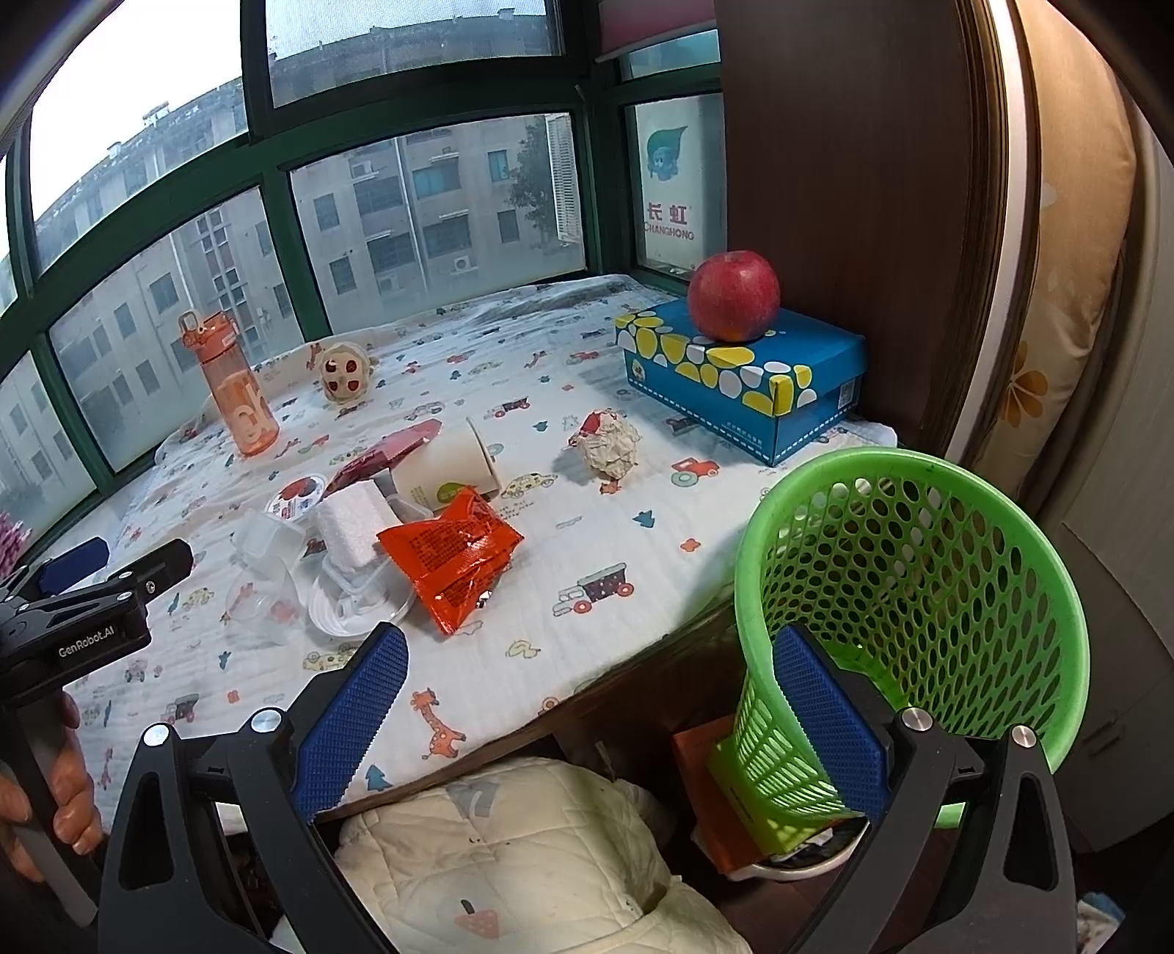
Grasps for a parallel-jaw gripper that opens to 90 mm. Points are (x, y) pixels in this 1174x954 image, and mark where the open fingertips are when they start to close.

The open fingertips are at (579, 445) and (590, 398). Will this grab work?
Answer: No

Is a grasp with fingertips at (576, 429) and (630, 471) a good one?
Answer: Yes

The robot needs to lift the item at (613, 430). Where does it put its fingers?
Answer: [[564, 455], [646, 445]]

